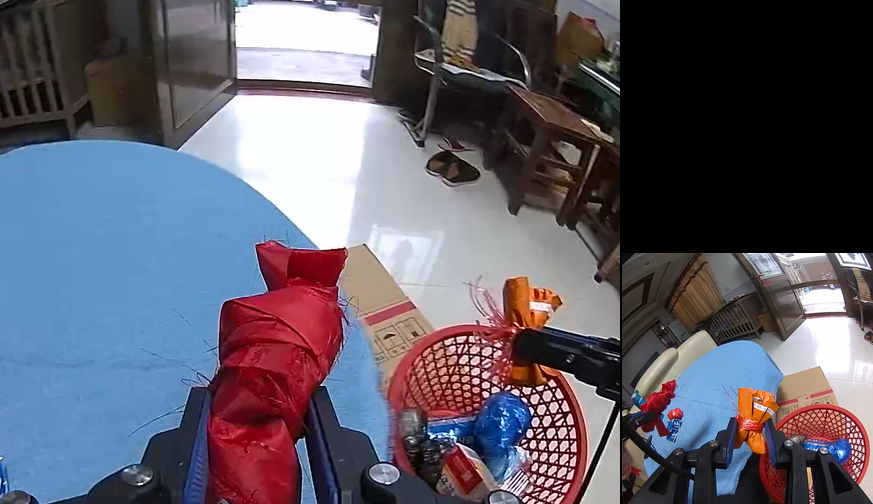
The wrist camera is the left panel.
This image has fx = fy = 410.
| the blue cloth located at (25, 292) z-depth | 33.7 cm. |
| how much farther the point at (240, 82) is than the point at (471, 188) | 67.4 cm. |
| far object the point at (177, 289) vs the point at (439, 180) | The point at (439, 180). |
